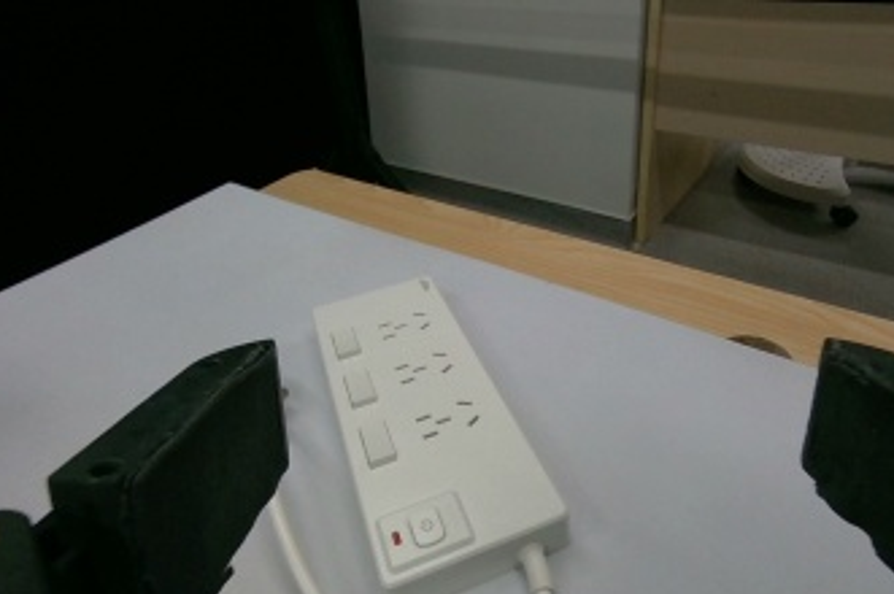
- How much jaw opening does the white power strip require? Report lengths in cm.
= 8.4
- How far away from the viewer does the white power strip sit? Report lengths in cm.
= 26.6
